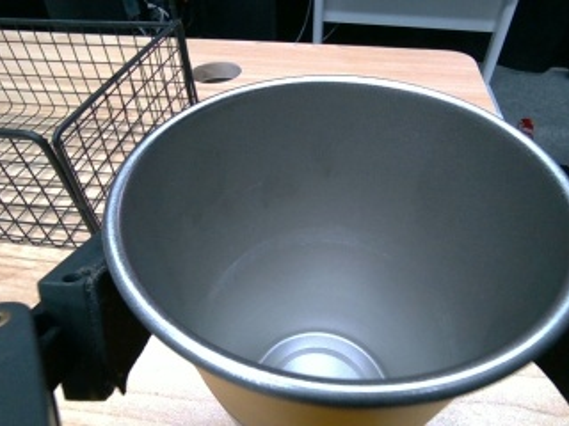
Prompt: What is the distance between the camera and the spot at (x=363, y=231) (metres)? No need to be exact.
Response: 0.11 metres

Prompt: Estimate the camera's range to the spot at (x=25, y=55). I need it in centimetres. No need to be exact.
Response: 42 centimetres

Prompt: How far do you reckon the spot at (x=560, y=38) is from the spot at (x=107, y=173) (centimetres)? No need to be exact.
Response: 210 centimetres

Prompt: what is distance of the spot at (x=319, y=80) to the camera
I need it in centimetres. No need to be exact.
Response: 9 centimetres

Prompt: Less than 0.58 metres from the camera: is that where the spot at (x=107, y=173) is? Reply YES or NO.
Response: YES

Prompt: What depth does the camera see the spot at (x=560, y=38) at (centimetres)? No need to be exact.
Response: 169 centimetres

